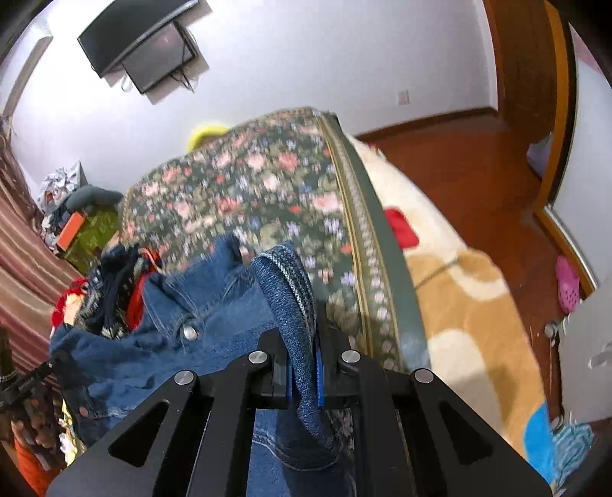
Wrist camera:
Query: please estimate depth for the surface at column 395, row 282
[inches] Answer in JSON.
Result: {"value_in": 9.5}
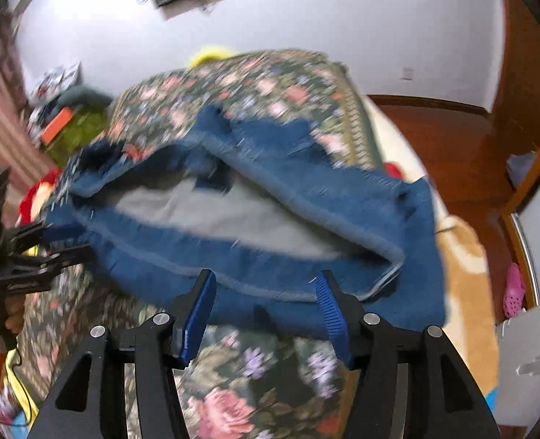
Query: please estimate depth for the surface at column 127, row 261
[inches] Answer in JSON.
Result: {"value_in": 8.0}
